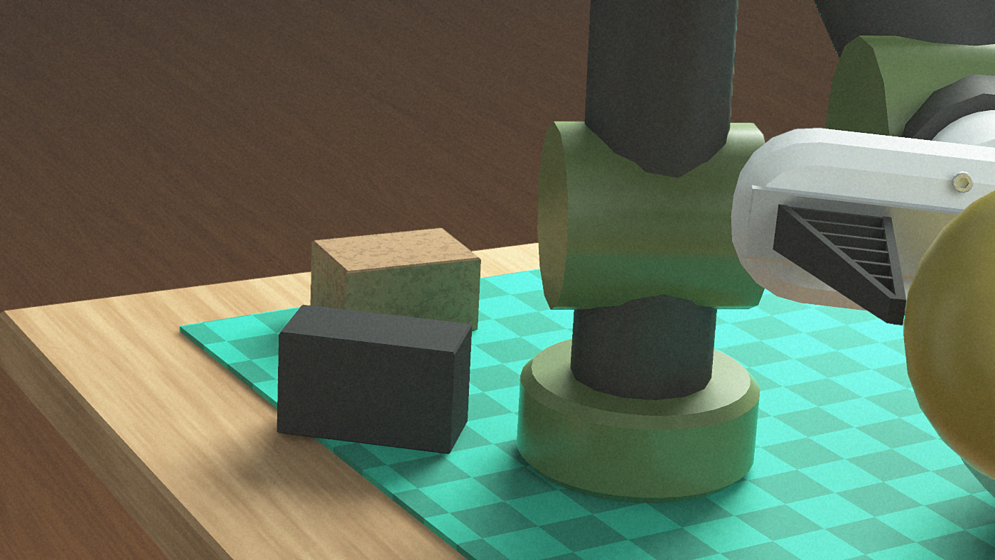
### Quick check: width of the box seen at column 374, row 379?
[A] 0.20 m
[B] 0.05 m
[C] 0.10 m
B

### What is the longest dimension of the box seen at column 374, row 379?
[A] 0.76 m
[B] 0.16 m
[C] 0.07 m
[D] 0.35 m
C

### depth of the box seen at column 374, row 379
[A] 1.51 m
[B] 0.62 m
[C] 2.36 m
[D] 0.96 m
D

